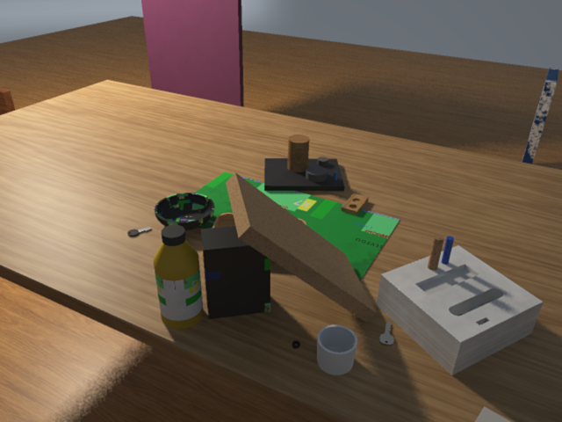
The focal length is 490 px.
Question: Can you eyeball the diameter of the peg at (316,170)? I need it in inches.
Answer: 1.7 in

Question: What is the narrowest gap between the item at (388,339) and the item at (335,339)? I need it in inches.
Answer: 1.9 in

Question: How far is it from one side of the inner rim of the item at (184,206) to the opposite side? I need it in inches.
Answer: 4.0 in

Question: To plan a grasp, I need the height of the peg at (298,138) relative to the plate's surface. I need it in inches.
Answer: 2.7 in

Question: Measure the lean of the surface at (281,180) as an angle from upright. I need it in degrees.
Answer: 90°

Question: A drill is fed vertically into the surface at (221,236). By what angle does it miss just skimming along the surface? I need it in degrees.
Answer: 90°

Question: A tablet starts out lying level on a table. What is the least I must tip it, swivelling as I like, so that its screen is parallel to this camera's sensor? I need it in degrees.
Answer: 59°

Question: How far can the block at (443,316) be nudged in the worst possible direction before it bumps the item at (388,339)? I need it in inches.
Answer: 0.3 in

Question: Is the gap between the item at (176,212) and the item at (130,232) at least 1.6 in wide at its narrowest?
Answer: no

